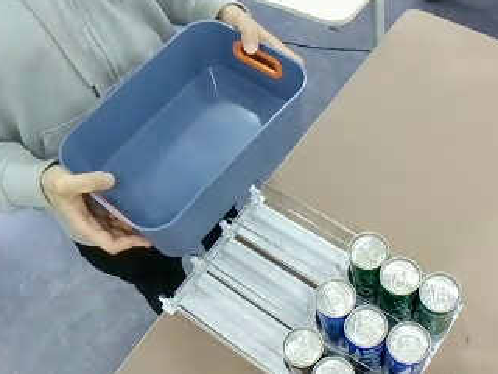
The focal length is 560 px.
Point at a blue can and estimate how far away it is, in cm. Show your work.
Pixel: (366, 326)
Edge pixels: (346, 338), (385, 338)
Apparent span = 385 - 346 = 39 px
Actual span ~ 4.6 cm
Depth = focal length * actual span / apparent span = 560 * 4.6 / 39 = 66.1 cm
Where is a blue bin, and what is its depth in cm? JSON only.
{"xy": [204, 120], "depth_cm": 76.1}
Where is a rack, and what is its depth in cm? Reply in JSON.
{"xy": [248, 290], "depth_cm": 84.4}
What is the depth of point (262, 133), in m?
0.621
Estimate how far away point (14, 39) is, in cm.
57.6
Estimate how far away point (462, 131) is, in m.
0.926
